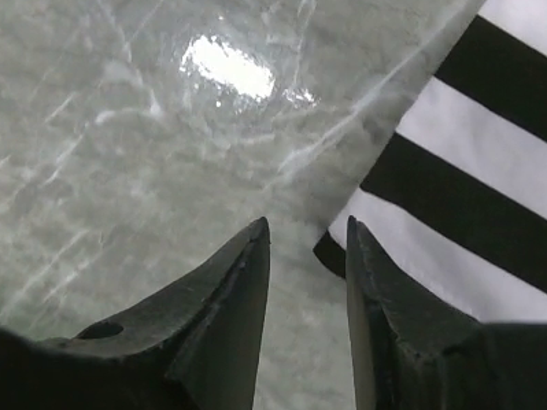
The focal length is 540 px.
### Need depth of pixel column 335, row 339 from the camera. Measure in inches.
7.3in

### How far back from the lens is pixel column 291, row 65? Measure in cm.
15.7cm

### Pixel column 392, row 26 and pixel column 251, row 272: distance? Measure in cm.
8.0cm

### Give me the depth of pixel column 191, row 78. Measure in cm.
16.8cm

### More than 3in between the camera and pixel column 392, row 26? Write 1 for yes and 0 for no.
1

